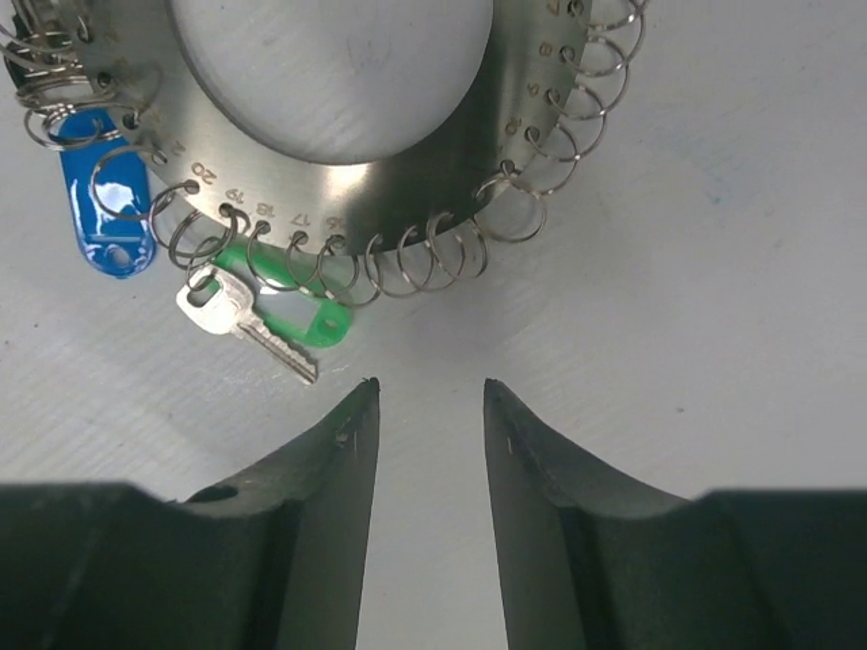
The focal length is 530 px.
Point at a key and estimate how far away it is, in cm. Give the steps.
Location: (226, 314)
Edge pixels: (189, 283), (316, 367)
Apparent size = √((316 − 189)² + (367 − 283)²) = 152 px
Actual size ≈ 5.0 cm
Depth = focal length × actual size / apparent size = 530 × 5.0 / 152 = 17.4 cm
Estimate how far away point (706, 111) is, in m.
0.158
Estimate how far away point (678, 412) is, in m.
0.198
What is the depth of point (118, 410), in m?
0.188
